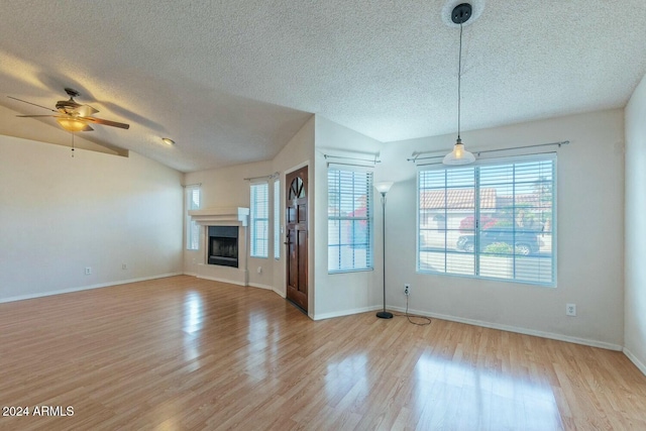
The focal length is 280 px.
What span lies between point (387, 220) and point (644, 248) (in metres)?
2.63

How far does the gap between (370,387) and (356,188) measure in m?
2.65

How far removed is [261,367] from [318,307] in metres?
1.38

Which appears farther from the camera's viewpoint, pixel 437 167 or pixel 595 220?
pixel 437 167

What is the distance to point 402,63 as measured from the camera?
264 cm

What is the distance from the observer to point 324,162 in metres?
3.96

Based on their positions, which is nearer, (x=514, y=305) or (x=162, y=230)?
(x=514, y=305)

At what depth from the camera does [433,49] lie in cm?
244

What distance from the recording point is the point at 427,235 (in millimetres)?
4090

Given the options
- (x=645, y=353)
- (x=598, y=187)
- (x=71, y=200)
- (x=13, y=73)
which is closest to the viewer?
(x=645, y=353)

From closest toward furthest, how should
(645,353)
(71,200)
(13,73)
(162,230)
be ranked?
(645,353)
(13,73)
(71,200)
(162,230)

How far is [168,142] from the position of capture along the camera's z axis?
18.1 feet

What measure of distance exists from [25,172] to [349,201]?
5.67 meters

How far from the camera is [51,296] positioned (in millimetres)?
5090

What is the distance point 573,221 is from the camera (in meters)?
3.22

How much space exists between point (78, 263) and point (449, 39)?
7049mm

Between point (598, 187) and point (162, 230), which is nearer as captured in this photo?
point (598, 187)

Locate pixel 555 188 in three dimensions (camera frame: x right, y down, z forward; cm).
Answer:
(272, -32, 331)

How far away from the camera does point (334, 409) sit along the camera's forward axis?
2.03m

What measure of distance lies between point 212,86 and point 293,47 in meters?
1.33

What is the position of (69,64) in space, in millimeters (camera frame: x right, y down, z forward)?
(-3014, -1798, 3369)

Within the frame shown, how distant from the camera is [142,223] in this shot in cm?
655

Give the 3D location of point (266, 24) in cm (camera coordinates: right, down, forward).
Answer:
(-47, -159, 236)
